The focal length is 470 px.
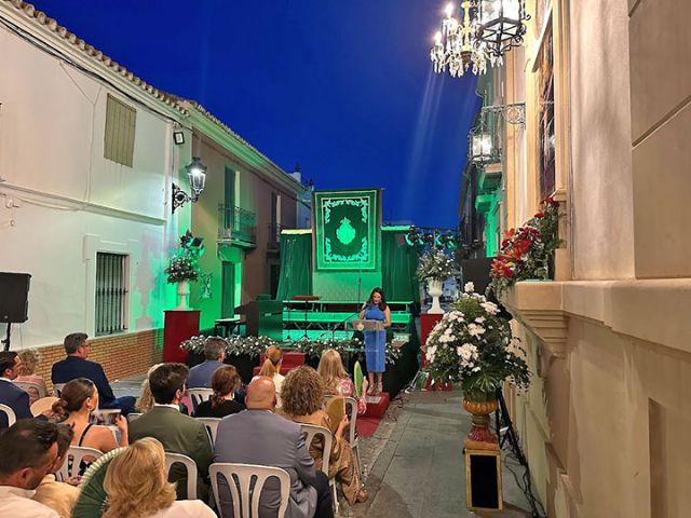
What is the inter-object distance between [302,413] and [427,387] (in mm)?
4644

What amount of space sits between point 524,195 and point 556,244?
1900 millimetres

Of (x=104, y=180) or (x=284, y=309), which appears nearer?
(x=104, y=180)

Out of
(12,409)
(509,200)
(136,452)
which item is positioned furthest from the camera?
(509,200)

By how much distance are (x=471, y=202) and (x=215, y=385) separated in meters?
14.3

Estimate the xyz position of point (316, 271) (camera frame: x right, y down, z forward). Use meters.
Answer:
(-0.79, 0.34, 12.78)

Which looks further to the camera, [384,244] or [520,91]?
[384,244]

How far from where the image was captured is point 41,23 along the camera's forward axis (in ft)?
21.3

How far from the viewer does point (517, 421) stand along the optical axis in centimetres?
496

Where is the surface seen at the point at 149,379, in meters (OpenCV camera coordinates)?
(-1.09, 0.67, 2.59)

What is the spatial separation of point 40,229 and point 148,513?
21.2 ft

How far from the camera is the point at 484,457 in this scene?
125 inches

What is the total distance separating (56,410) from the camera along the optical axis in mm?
2488

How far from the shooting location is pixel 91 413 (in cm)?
268

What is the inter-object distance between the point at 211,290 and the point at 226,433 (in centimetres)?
957

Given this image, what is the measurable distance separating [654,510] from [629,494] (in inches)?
10.2

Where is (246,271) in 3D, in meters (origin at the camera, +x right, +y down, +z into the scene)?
(-2.92, 0.37, 13.77)

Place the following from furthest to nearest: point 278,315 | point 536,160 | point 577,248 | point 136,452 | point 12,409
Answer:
point 278,315 → point 536,160 → point 12,409 → point 577,248 → point 136,452

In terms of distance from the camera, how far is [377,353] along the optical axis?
6160 millimetres

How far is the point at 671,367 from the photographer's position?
1.14 meters

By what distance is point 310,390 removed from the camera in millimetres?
2881

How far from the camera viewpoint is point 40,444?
1638 millimetres

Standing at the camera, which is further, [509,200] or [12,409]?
[509,200]
